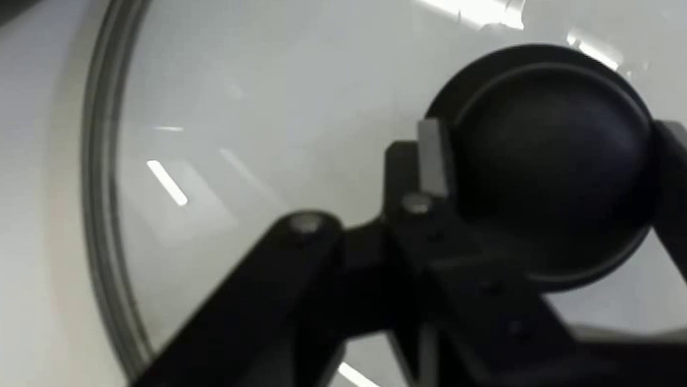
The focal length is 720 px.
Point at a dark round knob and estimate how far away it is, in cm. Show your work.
Pixel: (545, 116)
Edges: (517, 47), (592, 279)
Size in the image = sqrt((592 - 517)^2 + (279 - 47)^2) = 244 px
Real size: about 5.5 cm
Depth = focal length * real size / size in the image = 720 * 5.5 / 244 = 16.2 cm
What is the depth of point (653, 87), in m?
0.215
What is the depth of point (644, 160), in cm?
16.1
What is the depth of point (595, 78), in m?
0.165
